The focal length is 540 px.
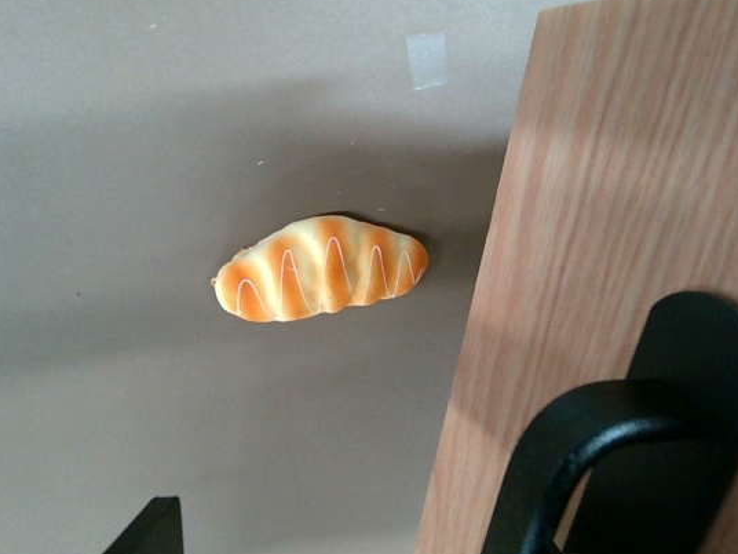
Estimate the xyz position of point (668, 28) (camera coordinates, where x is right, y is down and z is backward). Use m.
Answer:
(0.067, -0.055, -0.121)

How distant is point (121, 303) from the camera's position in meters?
0.337

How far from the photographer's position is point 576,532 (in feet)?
0.434

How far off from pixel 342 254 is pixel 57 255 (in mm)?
169

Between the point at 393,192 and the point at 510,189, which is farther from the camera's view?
the point at 393,192

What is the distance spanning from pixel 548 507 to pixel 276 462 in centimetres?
33.1

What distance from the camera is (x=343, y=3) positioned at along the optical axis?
1.017ft

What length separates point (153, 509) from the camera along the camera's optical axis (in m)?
0.134

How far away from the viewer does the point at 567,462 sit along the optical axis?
0.345 ft

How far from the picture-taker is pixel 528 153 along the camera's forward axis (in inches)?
6.39

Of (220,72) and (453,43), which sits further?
(453,43)

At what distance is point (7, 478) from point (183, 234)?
0.212 meters

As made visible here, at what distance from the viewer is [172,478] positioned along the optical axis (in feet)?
1.273

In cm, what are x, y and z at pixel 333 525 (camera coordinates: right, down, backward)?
(-3.0, 21.1, -44.1)

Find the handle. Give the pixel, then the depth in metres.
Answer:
[592, 452], 0.105 metres

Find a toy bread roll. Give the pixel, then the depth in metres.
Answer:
(318, 268), 0.320 metres

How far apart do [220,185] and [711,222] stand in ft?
0.898

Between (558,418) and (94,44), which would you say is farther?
(94,44)

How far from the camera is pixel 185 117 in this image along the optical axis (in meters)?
0.310

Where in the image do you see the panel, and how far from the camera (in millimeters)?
(620,175), 131 millimeters
